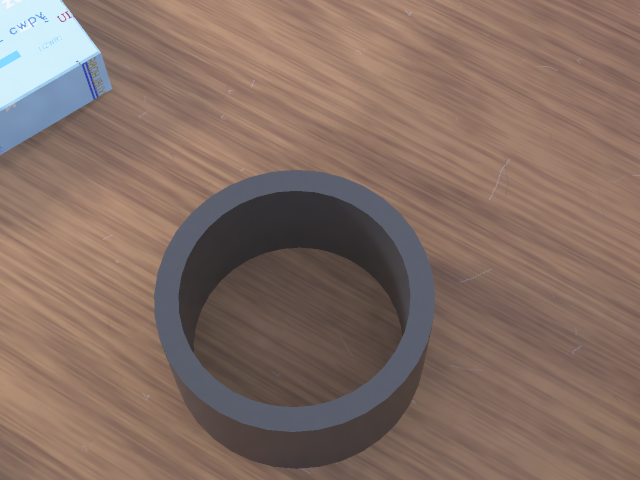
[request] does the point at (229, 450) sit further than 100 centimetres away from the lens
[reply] No
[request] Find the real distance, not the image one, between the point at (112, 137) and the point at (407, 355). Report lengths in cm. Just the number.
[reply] 16.0
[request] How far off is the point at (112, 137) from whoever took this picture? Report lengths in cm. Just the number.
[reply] 48.3
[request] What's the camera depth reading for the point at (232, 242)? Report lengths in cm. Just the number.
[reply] 43.9
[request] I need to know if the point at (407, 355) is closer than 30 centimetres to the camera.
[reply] No
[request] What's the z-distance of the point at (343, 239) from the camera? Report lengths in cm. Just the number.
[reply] 44.6
